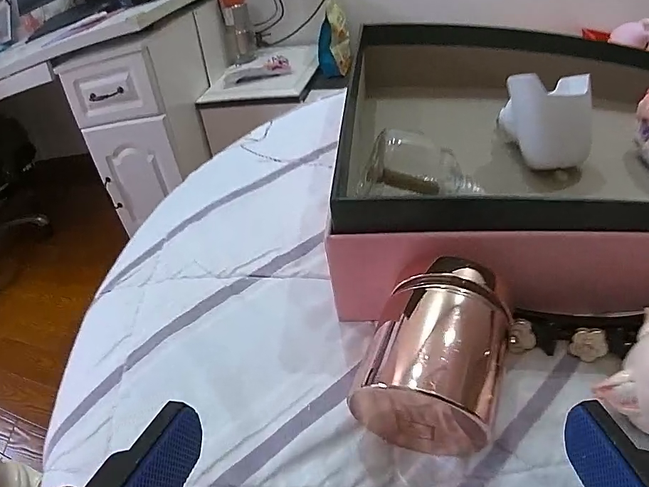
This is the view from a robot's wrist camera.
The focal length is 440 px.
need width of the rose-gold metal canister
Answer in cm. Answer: approx. 4.1 cm
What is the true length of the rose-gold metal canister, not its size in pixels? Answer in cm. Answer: approx. 6.5 cm
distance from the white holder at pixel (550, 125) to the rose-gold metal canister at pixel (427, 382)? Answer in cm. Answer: approx. 17.2 cm
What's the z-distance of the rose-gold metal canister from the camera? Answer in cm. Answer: approx. 11.6 cm
